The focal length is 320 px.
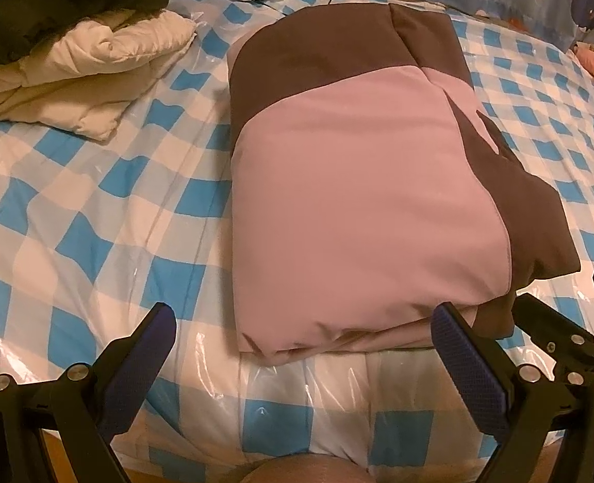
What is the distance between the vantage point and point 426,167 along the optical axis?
206 mm

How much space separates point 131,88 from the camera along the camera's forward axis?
0.38 metres

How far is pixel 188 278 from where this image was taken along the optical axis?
297 mm

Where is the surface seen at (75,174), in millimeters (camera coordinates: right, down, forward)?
(-268, -75, 309)

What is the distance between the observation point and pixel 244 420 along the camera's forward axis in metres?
0.24

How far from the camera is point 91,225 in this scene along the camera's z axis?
0.954 ft

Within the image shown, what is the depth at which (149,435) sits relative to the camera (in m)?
0.22

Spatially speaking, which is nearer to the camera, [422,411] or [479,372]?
[479,372]

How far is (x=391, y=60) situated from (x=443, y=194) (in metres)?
0.14

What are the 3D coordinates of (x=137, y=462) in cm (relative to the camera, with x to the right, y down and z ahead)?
(-14.8, 21.0, 21.6)

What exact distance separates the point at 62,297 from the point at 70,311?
16 millimetres

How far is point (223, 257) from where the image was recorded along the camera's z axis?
316 millimetres

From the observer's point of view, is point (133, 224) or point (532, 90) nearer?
point (133, 224)

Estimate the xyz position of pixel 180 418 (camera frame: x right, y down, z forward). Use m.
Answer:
(-0.101, 0.156, 0.233)

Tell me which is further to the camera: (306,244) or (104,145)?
(104,145)

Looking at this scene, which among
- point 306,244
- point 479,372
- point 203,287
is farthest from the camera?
point 203,287

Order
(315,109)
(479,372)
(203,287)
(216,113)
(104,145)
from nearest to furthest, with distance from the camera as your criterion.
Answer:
(479,372), (315,109), (203,287), (104,145), (216,113)

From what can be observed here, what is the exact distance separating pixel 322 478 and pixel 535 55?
1056 millimetres

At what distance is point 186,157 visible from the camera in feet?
1.27

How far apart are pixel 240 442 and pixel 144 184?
29.1 centimetres

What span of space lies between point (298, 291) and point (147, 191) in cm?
24.0

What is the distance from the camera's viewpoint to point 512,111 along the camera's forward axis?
1.725 feet

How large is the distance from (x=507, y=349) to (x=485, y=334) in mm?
53
